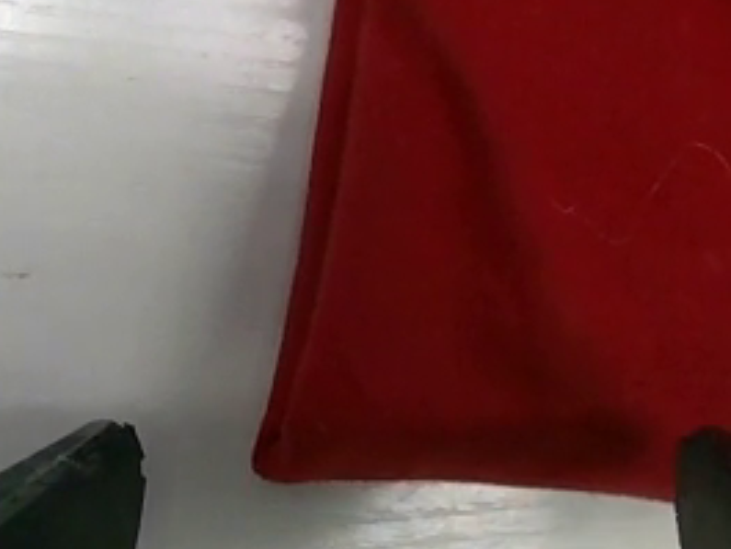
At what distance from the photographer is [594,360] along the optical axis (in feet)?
0.545

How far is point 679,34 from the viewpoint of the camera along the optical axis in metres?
0.166

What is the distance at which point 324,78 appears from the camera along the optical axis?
0.159m

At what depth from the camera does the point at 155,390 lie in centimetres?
15.8

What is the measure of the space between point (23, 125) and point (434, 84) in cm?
5.6

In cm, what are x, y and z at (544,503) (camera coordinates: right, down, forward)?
(3.1, 3.9, 18.2)

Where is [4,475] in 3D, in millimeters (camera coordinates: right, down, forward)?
(-41, 23, 126)

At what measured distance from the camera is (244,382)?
16.3 cm

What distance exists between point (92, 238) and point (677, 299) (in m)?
0.090

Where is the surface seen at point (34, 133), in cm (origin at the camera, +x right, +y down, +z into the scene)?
(-4.4, -1.9, 14.9)

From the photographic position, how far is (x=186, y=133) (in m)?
0.155

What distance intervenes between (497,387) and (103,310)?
0.059m

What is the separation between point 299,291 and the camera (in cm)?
16.1

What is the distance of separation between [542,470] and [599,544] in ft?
0.089

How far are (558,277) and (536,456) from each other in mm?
29

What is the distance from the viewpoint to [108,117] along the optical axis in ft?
0.498

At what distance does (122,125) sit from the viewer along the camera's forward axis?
0.500 feet

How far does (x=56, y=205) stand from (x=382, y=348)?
0.049 metres
